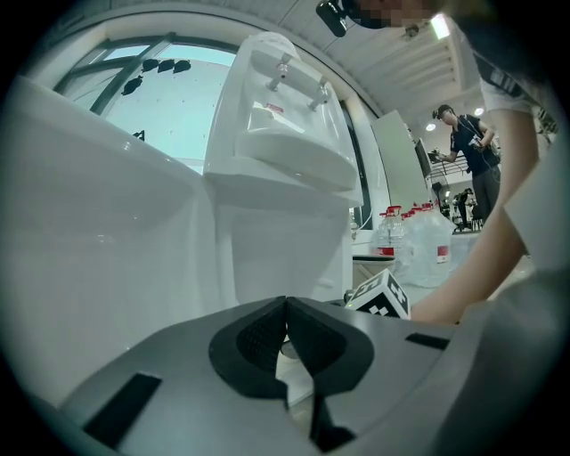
What's the camera depth reading for the point at (217, 223)? In m, please.
=> about 0.151 m
Compute the depth difference, the point at (204, 122) minus the point at (219, 159). In m, please.
=> about 0.580 m
Is the point at (295, 165) or the point at (256, 265) the nearer one?
=> the point at (295, 165)
I want to know how far the point at (347, 246) is from the camera. In m, please.
=> about 0.292 m
From the camera, how far is the point at (257, 190)? In m, please.
=> about 0.161 m
Length of the straight line joining the point at (257, 190) and the point at (219, 159)? In m, please.
=> about 0.057 m
Next, the distance between the point at (217, 223) and the point at (256, 265). In m, please.
=> about 0.216 m
